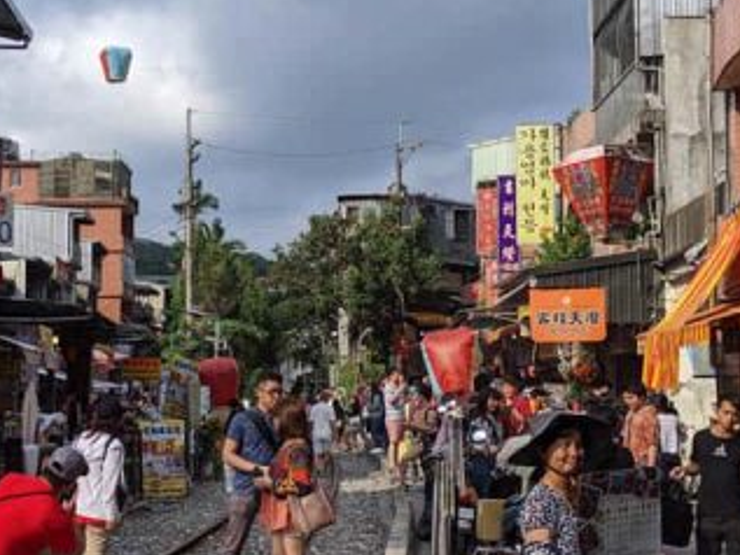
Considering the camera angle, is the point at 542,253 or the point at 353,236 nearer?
the point at 542,253

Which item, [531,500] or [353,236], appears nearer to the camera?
[531,500]

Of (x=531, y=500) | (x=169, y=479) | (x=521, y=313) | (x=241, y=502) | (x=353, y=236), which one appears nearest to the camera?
(x=531, y=500)

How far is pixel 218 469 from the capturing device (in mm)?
31482

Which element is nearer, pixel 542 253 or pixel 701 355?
pixel 701 355

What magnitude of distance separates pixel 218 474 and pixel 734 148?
14959 millimetres

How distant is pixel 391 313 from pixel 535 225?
9243 mm

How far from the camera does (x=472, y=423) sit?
14442mm

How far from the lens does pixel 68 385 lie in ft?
112

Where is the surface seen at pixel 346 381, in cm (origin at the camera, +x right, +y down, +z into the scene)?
(-91, 390, 5004)

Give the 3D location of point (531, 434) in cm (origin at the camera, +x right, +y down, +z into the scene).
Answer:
(66, 66, 565)

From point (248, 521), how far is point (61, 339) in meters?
21.6

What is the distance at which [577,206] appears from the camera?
1036 inches

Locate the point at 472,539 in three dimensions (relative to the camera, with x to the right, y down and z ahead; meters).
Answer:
(1.00, 2.58, 13.21)

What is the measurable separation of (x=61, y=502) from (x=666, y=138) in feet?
58.6

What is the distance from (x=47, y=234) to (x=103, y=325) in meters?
13.0

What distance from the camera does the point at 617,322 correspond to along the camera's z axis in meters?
25.9

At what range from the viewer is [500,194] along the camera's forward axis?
3600 cm

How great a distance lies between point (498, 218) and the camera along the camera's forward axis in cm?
3586

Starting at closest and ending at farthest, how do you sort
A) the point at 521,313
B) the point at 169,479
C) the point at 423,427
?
the point at 423,427
the point at 169,479
the point at 521,313

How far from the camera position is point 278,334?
5828 cm

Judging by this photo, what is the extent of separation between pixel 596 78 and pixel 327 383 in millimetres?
31866

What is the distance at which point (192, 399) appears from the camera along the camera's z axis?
3264 centimetres
